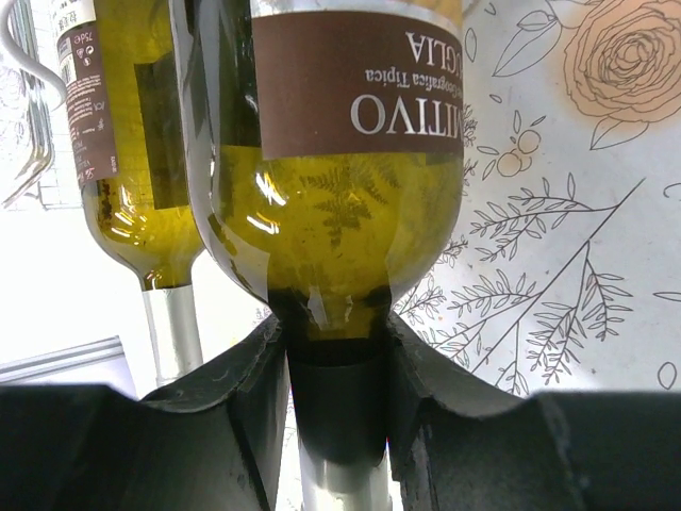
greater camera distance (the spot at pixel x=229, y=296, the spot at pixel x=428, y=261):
spot at pixel x=229, y=296
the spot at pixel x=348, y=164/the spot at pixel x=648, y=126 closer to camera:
spot at pixel x=348, y=164
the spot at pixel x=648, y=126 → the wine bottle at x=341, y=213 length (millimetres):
98
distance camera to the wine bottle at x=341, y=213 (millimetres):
94
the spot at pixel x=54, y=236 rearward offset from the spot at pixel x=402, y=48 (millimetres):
507
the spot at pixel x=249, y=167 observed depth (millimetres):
95
